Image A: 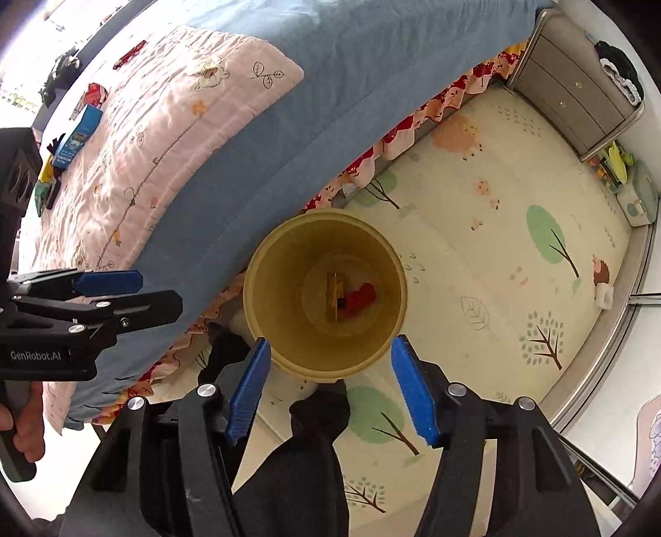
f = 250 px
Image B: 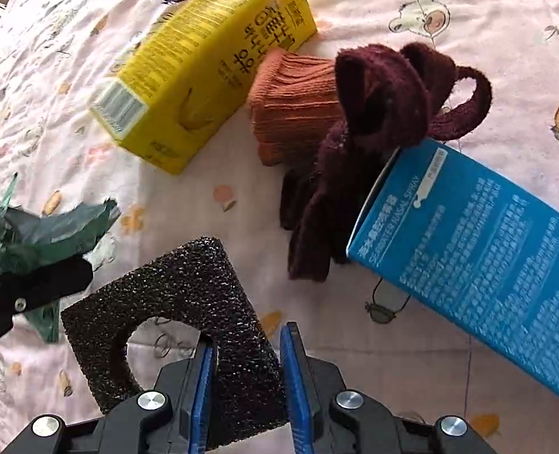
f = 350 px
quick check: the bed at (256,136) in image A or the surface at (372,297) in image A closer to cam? bed at (256,136) in image A
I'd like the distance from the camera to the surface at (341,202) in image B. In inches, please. 4.6
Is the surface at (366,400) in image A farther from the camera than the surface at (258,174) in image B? Yes
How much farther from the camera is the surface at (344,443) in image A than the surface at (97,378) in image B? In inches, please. 21.2
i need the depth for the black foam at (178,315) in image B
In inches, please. 4.1
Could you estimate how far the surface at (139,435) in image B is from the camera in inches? 2.4
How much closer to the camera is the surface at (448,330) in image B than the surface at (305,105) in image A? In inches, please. 5.7
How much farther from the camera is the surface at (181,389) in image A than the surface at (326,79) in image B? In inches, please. 25.3
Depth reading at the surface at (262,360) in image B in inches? 4.0
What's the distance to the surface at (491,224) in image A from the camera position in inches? 23.8
